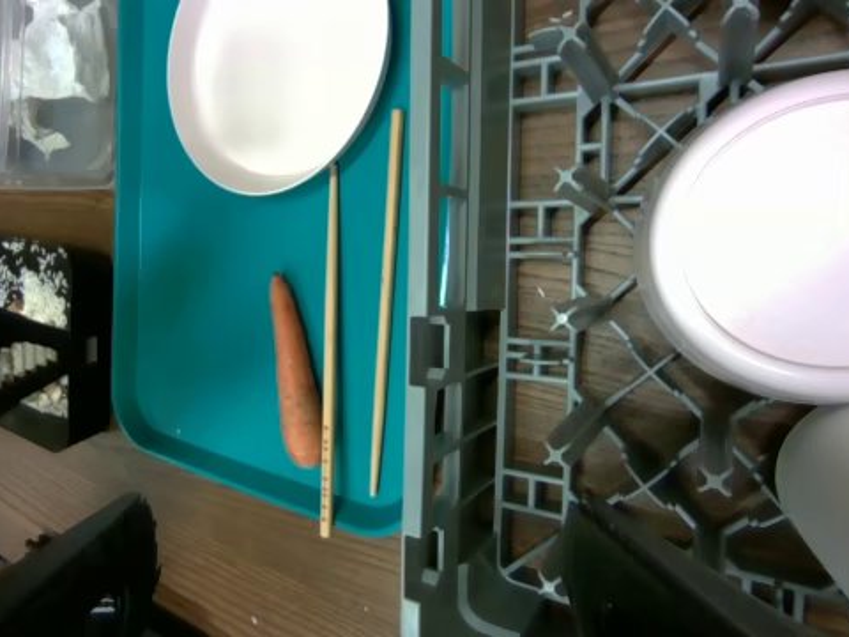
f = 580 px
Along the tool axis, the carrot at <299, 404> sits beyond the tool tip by 24 cm.
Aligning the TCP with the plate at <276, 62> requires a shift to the left.
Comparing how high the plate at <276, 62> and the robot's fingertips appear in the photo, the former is higher.
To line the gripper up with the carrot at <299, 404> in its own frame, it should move 4 cm to the left and 14 cm down.
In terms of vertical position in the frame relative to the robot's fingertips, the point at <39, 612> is further down.
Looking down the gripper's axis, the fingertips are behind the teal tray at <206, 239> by 35 cm.
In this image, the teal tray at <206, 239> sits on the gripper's left.
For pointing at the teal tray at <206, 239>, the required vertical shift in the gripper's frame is down.
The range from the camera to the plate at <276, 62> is 39 cm.
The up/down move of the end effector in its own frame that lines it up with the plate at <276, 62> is 7 cm up.
